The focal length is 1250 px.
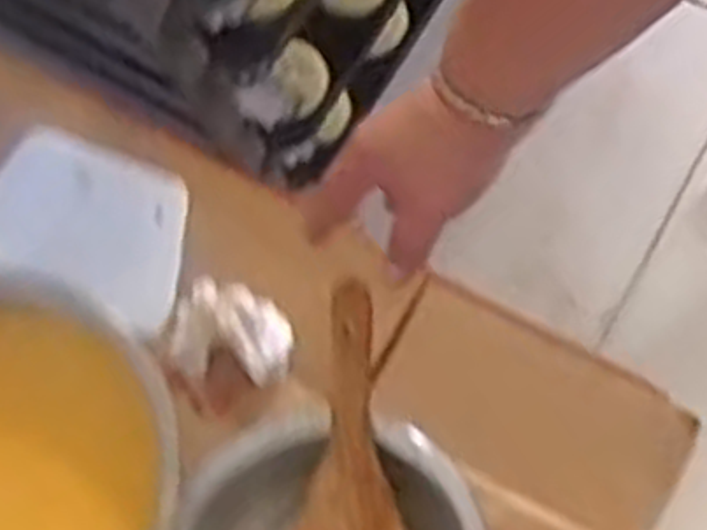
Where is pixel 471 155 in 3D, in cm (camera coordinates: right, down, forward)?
(5.7, -5.4, 60.7)

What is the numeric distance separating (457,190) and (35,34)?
0.781m

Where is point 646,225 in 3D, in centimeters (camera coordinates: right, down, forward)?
(31.9, -4.3, 133.1)

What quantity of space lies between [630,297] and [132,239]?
660mm

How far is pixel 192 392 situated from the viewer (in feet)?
2.618

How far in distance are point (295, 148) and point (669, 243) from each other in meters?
0.455

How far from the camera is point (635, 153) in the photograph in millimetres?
1317

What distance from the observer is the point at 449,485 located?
28.17 inches

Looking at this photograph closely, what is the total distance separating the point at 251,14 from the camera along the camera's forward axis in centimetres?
87.6

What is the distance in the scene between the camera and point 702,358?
50.98 inches

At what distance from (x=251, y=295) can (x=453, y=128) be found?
0.232m

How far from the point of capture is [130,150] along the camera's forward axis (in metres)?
0.840

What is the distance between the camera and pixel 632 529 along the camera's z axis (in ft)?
2.451

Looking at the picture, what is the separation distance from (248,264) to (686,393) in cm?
65.0

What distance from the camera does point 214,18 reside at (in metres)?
0.855

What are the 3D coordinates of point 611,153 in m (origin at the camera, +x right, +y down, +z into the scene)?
(0.275, -0.119, 1.309)

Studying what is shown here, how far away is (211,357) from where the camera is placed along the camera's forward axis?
0.805m

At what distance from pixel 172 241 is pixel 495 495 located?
0.267 m
